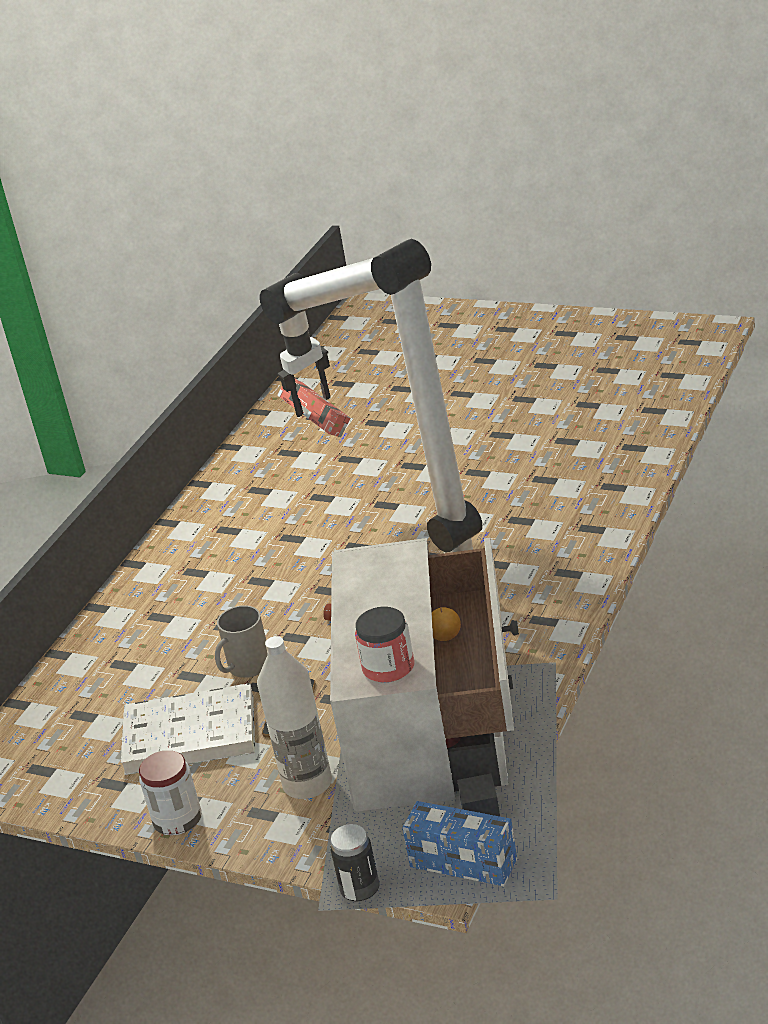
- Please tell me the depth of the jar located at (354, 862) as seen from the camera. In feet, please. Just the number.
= 9.1
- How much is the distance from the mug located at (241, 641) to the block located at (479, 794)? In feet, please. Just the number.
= 2.0
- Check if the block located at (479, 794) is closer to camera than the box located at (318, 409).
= yes
